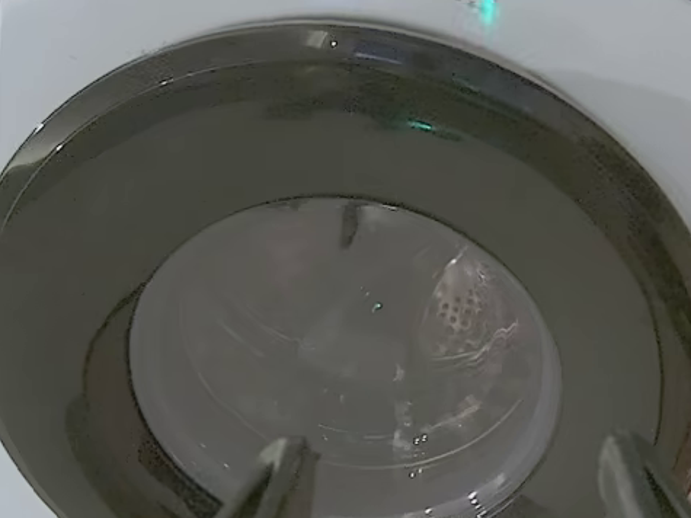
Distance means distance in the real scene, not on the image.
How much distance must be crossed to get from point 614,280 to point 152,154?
26.7cm

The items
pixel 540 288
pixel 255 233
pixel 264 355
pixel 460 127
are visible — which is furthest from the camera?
pixel 264 355

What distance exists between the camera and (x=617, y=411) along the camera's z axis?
17.49 inches

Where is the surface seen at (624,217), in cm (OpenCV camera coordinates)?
(15.2, -2.2, 37.5)

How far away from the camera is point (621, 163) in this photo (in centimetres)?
36.2

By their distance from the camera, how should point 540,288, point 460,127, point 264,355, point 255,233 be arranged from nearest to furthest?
point 460,127 < point 540,288 < point 255,233 < point 264,355

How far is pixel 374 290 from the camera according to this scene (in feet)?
1.610

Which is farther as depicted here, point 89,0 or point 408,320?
point 408,320

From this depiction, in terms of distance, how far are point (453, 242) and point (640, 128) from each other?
0.440 feet

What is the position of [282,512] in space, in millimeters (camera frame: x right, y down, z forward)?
(-8, 31, 86)

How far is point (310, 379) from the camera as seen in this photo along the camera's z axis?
0.533 meters

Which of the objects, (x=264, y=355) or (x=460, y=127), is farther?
(x=264, y=355)

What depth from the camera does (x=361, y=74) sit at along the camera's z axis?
362 mm

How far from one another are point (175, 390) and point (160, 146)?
208mm

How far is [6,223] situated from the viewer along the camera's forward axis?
0.433 m

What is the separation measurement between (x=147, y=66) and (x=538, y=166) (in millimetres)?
206

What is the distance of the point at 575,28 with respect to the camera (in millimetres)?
381

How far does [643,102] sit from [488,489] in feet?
1.048

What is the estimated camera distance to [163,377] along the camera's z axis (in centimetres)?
53.0

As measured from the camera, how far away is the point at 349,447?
0.558 meters

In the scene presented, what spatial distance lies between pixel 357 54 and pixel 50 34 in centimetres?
17.5

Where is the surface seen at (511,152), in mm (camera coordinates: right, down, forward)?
(87, -55, 374)

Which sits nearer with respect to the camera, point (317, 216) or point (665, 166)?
point (665, 166)
